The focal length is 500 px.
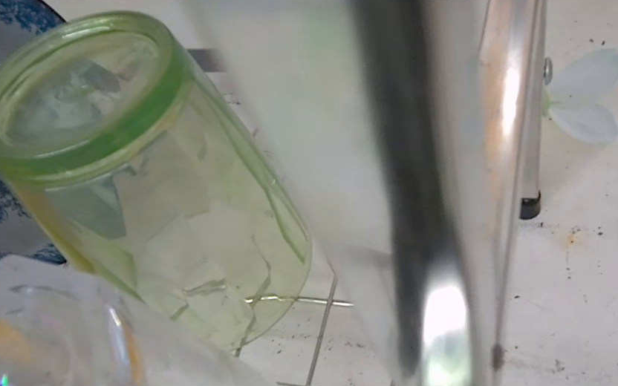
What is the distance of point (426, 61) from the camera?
4.4 cm

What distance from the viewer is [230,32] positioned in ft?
0.15

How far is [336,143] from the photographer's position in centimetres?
4.9

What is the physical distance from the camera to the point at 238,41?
0.04 meters

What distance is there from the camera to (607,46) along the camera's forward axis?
326 mm

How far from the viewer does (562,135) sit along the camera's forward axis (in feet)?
0.96

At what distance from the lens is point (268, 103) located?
47 mm
